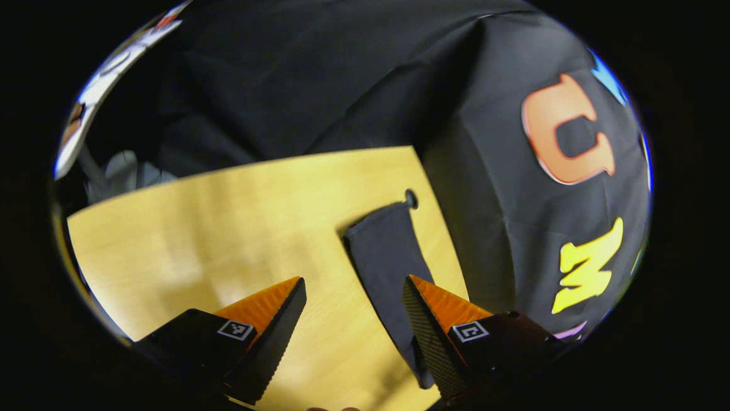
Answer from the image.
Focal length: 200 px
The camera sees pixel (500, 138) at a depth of 40.0 cm.
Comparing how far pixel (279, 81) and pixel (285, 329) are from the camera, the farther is pixel (279, 81).
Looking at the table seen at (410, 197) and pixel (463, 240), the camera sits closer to the table seen at (410, 197).
